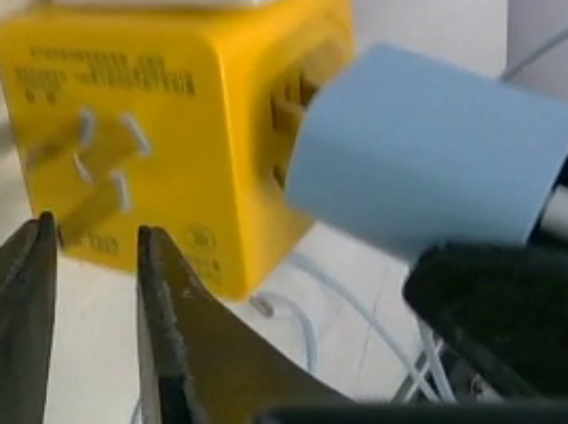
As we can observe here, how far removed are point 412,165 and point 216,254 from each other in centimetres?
4.5

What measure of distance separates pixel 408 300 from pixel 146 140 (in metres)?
0.058

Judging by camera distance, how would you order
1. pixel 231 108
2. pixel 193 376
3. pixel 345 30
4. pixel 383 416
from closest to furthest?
1. pixel 383 416
2. pixel 193 376
3. pixel 231 108
4. pixel 345 30

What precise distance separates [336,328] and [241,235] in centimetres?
22.5

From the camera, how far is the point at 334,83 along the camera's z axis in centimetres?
16.0

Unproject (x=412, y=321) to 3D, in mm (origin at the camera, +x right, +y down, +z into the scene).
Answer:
(68, 59, 479)

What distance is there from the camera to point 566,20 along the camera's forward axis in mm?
632

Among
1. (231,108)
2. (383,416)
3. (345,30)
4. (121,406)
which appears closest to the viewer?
(383,416)

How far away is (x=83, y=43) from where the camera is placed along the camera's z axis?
161 millimetres

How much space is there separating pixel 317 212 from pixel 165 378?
8.6 centimetres

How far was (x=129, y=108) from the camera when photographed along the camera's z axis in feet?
0.532

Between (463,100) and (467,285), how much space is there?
3.7cm

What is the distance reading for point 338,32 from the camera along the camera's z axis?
188 mm

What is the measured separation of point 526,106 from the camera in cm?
16.1

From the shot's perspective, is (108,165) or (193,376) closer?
(193,376)

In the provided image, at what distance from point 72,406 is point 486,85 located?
0.443 ft

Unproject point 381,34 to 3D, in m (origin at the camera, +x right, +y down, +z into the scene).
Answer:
(0.042, -0.079, 0.375)

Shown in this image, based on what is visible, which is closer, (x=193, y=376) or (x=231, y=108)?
(x=193, y=376)

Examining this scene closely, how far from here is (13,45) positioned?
170mm

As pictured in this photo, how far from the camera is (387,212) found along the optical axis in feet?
0.505

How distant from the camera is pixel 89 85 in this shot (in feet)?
0.540

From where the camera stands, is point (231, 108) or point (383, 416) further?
point (231, 108)

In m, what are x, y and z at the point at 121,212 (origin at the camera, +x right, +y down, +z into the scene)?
(-0.035, 0.000, 0.176)
